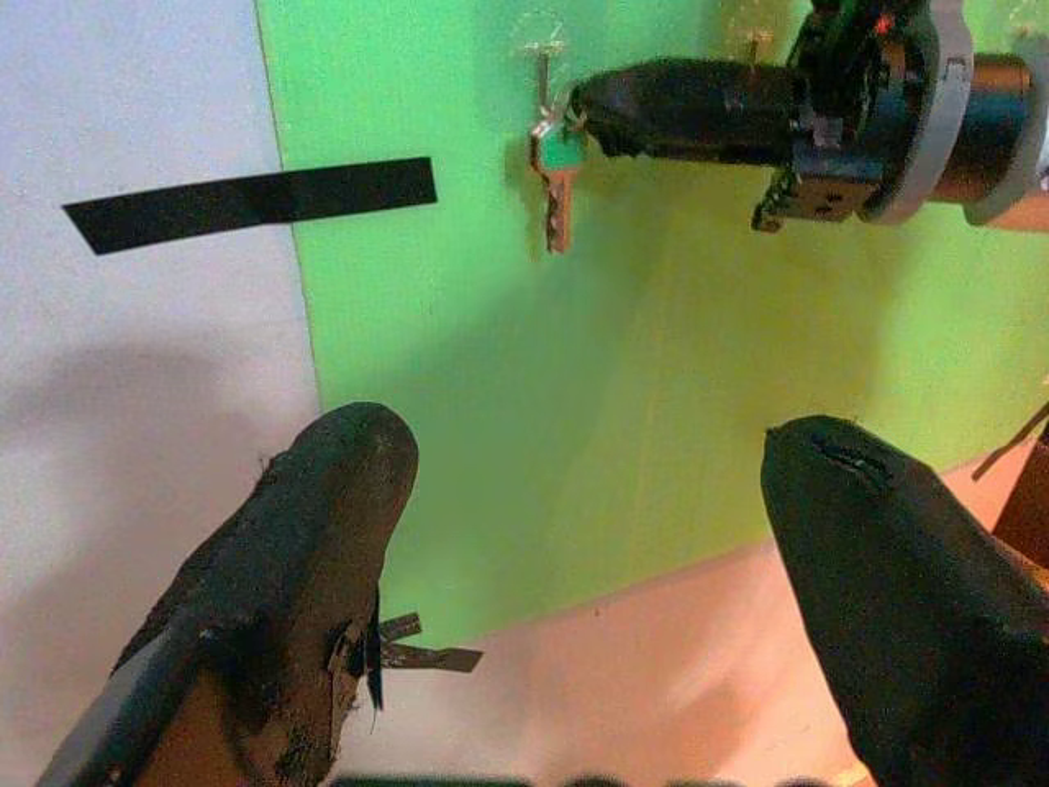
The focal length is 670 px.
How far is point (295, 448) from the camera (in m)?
0.086
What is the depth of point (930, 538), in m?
0.068
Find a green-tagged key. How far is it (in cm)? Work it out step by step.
Position in the image: (554, 143)
Edges: (557, 118), (557, 251)
Size in pixels = 251 - 118 = 133 px
Physical size ≈ 5.0 cm
Distance = focal length * physical size / size in pixels = 670 * 5.0 / 133 = 25.2 cm
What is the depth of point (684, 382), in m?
0.349
